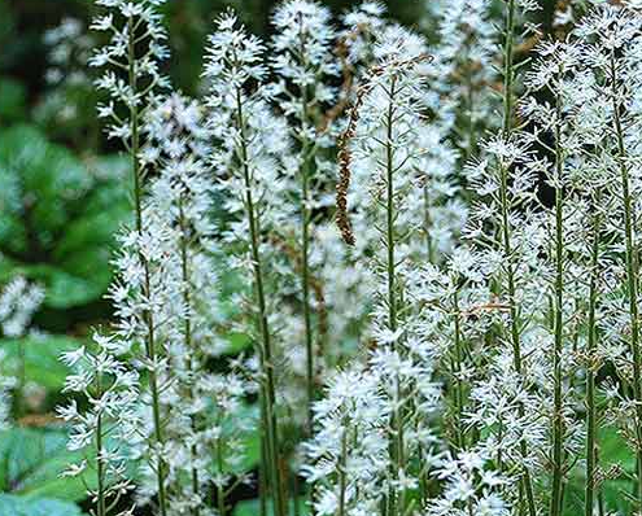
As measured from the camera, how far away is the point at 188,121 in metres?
2.52

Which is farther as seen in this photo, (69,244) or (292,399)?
(69,244)

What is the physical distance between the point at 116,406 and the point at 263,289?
75cm

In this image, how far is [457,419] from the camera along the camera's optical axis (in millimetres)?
2044

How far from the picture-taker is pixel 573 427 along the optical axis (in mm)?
2057

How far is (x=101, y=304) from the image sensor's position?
509 cm

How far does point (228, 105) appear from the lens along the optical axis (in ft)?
7.34

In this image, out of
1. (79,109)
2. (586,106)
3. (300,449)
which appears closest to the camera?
(586,106)

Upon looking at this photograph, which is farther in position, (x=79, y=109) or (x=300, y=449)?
(x=79, y=109)

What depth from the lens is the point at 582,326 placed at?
2092 mm

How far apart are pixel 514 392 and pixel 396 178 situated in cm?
43

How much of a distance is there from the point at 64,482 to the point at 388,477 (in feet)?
5.63

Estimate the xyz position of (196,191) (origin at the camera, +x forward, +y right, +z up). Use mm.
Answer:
(2420, -228, 122)

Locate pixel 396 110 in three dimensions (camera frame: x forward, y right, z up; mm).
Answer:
(2033, 115, 225)

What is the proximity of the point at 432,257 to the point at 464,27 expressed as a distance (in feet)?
1.90

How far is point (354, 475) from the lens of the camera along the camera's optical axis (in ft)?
5.38

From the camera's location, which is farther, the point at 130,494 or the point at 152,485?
the point at 130,494

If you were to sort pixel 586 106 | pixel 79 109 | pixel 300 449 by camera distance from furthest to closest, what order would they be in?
pixel 79 109
pixel 300 449
pixel 586 106

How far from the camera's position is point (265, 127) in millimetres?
2294

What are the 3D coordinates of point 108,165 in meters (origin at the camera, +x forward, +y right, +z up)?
(5.55, -0.89, 0.39)

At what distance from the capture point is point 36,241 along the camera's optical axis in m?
5.29

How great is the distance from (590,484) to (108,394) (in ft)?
2.36

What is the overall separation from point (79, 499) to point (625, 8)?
1.84 metres
